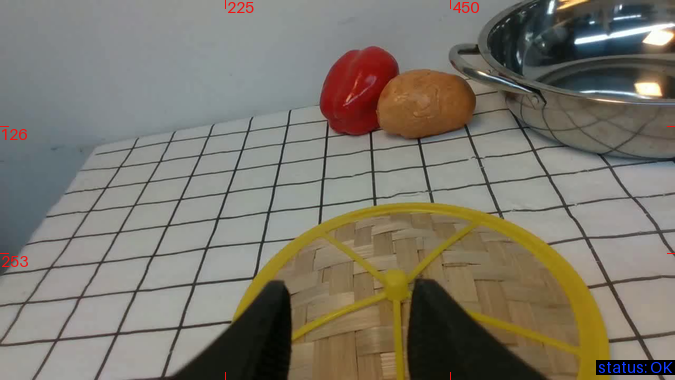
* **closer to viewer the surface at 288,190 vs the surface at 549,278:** surface at 549,278
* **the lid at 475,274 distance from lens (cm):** 30.6
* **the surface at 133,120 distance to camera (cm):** 58.5
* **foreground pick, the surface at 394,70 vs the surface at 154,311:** surface at 154,311
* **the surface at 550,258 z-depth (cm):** 30.8
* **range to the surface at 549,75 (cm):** 51.3
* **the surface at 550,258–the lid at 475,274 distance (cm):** 5.0
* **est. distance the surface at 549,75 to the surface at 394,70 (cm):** 17.1
